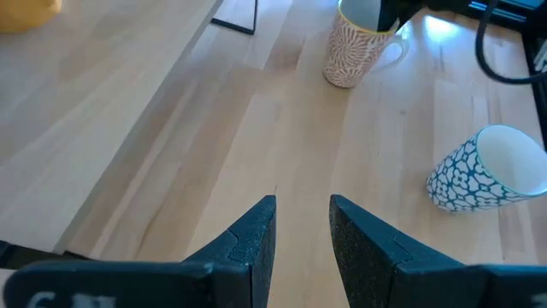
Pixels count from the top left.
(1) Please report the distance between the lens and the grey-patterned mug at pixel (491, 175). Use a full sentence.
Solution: The grey-patterned mug at pixel (491, 175) lies at roughly 28 centimetres from the camera.
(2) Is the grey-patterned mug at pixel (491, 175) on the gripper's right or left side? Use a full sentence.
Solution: The side of the gripper that the grey-patterned mug at pixel (491, 175) is on is the right.
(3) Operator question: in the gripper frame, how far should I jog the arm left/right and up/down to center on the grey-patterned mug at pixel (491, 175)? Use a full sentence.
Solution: To line the gripper up with the grey-patterned mug at pixel (491, 175) in its own frame, it should move 21 centimetres right and 6 centimetres down.
